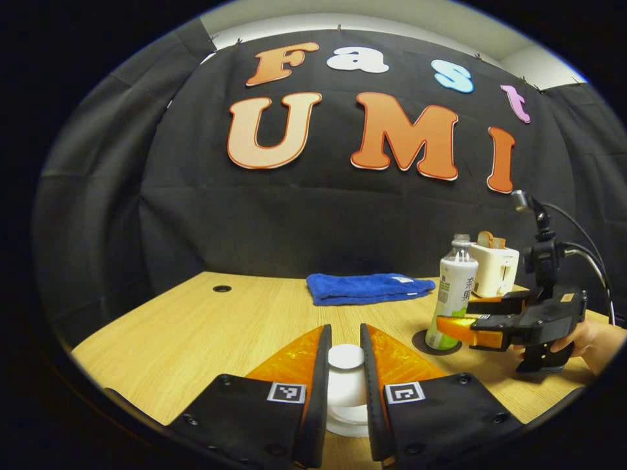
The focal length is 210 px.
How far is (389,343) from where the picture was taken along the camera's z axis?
0.10 m

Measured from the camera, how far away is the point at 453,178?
534mm

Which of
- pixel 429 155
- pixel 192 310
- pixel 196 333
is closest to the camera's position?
pixel 196 333

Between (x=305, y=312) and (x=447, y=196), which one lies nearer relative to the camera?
(x=305, y=312)

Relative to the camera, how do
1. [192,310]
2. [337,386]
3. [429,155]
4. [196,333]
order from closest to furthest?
1. [337,386]
2. [196,333]
3. [192,310]
4. [429,155]

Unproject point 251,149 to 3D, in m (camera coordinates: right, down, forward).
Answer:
(-0.199, -0.294, 0.577)

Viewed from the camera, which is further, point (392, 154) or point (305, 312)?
point (392, 154)

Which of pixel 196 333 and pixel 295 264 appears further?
pixel 295 264

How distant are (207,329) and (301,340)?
0.31m

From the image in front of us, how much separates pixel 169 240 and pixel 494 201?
44.74 inches

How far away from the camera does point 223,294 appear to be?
19.58 inches

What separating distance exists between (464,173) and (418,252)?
34.5 cm

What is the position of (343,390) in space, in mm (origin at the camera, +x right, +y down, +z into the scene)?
(11, 85, 74)

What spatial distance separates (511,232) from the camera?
1.731ft

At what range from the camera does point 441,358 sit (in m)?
0.23

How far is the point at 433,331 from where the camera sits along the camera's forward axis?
262 mm

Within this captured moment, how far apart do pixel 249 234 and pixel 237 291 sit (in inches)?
7.87

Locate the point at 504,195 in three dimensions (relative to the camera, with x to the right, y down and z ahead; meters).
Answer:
(0.684, -0.174, 0.510)

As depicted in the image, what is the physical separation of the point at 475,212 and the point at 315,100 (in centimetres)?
67.8

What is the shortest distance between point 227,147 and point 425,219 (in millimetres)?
676

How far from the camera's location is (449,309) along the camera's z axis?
229 millimetres

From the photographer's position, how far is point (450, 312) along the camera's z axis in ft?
0.75

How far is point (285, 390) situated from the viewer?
61mm
